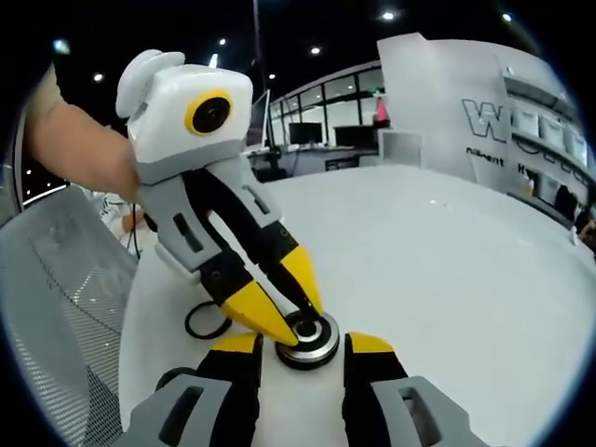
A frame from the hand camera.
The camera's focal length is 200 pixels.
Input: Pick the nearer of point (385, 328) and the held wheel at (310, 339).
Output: The held wheel at (310, 339)
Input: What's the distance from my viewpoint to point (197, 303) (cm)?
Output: 16.4 cm
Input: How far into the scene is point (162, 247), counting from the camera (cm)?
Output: 8.6 cm
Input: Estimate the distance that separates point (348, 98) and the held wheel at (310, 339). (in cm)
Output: 387.6 cm
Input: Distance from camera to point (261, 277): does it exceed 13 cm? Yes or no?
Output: Yes
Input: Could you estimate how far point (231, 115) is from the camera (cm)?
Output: 8.8 cm
